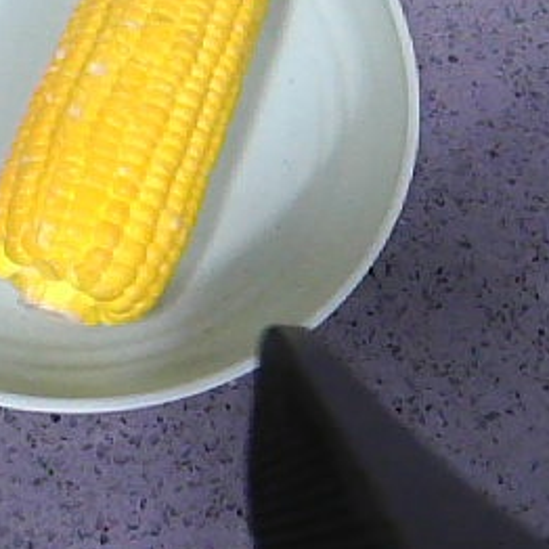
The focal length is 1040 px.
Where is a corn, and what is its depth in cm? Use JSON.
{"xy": [101, 185], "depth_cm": 23.8}
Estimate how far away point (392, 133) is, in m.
0.287
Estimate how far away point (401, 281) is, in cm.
29.3
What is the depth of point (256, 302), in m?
0.267
